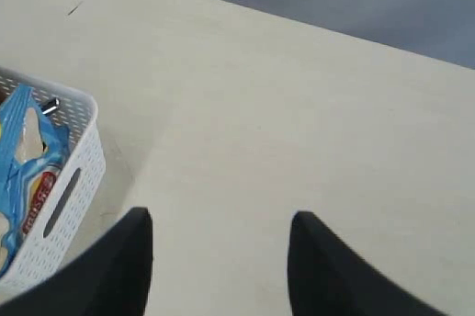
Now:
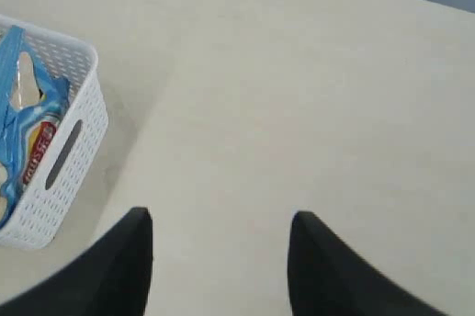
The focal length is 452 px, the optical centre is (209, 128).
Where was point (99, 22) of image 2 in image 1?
[99, 70]
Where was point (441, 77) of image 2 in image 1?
[425, 126]
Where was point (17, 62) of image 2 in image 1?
[24, 118]
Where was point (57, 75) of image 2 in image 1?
[58, 123]
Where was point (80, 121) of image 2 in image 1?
[79, 169]
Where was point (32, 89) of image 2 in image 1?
[36, 143]
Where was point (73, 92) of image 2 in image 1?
[74, 141]
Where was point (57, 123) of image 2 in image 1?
[57, 172]
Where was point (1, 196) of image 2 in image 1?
[2, 246]
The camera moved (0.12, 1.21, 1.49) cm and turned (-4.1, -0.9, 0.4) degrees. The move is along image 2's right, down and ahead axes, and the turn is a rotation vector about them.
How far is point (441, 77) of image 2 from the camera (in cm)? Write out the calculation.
Same point in image 1: (425, 126)
Lens distortion: small
Without the rotation = (425, 126) rotated by (4.1, 0.9, -0.4) degrees = (434, 92)
Parallax in y = 92 - 77 = 15 px
Pixels from centre = 92 - 128 = -36 px
Depth = (focal length * move down - pixels from centre * move ahead) / parallax = (452 * 1.21 - (-36) * 1.49) / 15 = (546.92 - (-53.64)) / 15 = 600.56 / 15 = 40.0 cm
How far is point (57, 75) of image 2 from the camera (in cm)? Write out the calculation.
Same point in image 1: (58, 123)
Lens distortion: small
Without the rotation = (58, 123) rotated by (4.1, 0.9, -0.4) degrees = (65, 92)
Parallax in y = 92 - 75 = 17 px
Pixels from centre = 92 - 128 = -36 px
Depth = (focal length * move down - pixels from centre * move ahead) / parallax = (452 * 1.21 - (-36) * 1.49) / 17 = (546.92 - (-53.64)) / 17 = 600.56 / 17 = 35.3 cm
